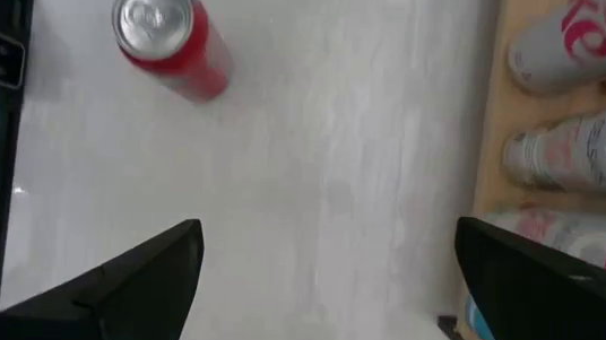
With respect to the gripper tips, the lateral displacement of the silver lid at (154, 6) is 101 mm to the left.
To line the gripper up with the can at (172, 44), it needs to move 90 mm to the left.
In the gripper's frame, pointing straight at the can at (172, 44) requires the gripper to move up.
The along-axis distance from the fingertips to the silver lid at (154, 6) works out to 161 mm.
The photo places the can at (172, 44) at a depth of 235 mm.
